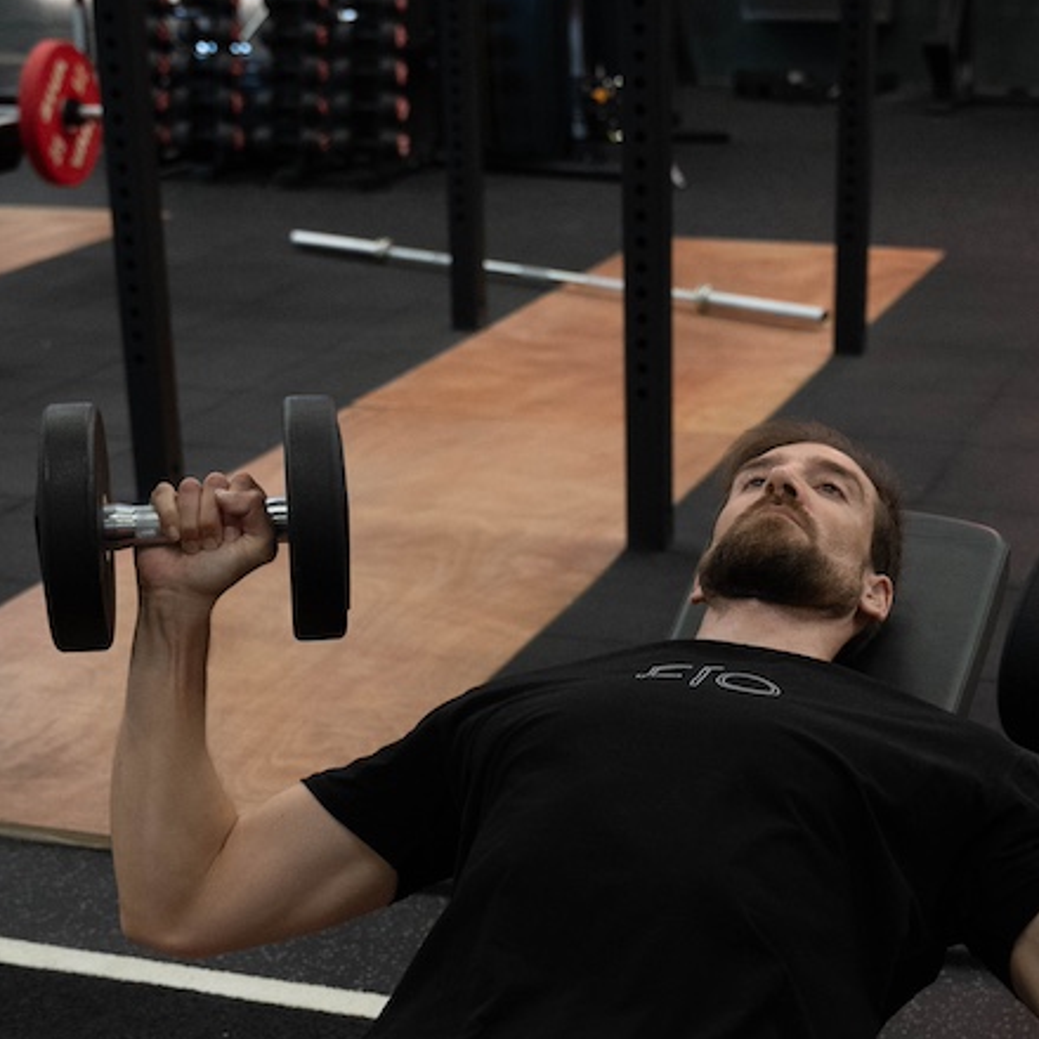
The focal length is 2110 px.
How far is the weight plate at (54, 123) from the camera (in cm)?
523.8
